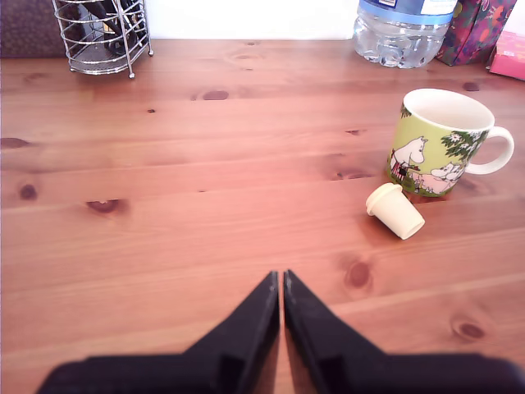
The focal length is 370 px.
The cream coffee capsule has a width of 2.9 centimeters.
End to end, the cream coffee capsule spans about 4.9 centimeters.
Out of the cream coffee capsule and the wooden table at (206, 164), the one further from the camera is the wooden table.
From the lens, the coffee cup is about 32.8 centimeters away.
